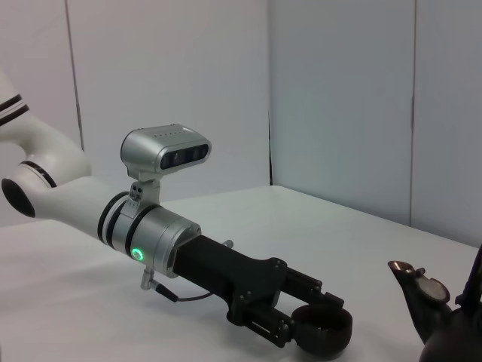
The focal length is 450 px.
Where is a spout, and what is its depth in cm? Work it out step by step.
Position in the image: (427, 297)
Edges: (407, 302), (444, 286)
Size in pixels = √((444 - 407)² + (302 - 286)²) = 40 px
Physical size ≈ 2.7 cm
Distance = focal length × physical size / size in pixels = 450 × 2.7 / 40 = 30.4 cm
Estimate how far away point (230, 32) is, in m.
0.943
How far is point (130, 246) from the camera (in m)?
0.430
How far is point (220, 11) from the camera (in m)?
0.925
